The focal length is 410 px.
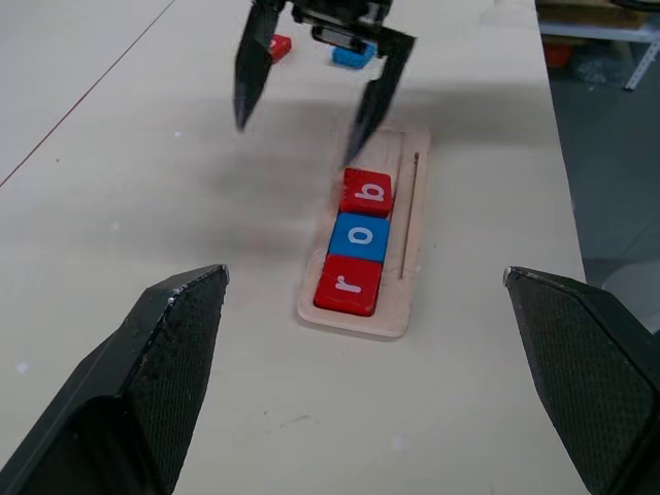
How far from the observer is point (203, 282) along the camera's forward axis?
3.42 inches

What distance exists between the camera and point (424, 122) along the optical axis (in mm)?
305

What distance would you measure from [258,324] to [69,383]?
0.148 meters

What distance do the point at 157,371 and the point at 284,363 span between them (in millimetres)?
135

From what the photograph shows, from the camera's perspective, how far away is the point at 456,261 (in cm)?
23.1

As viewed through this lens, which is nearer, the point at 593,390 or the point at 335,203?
the point at 593,390

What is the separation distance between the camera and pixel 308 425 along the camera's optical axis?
0.179 m

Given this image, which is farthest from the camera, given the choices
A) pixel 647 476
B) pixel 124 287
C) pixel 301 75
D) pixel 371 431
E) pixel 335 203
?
pixel 301 75

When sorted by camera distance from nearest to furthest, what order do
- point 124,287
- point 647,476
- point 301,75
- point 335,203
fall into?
point 647,476
point 124,287
point 335,203
point 301,75

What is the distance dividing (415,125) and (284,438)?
0.763 feet

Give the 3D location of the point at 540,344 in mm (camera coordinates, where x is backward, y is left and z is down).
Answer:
(-87, -46, 21)

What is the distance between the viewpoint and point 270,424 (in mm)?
179

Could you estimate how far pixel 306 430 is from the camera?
0.178 metres

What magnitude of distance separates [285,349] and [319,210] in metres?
0.091

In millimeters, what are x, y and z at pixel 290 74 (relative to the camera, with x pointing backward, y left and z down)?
(-339, 32, -146)

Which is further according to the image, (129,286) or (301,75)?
(301,75)

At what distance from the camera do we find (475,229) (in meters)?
0.245

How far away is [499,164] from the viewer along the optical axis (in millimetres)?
279

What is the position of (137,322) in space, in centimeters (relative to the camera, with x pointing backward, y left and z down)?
(-6.9, 3.3, 1.3)

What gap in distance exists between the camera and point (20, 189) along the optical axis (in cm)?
26.1

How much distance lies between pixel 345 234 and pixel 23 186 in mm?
215

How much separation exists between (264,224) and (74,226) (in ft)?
0.377

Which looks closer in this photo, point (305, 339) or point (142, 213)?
point (305, 339)
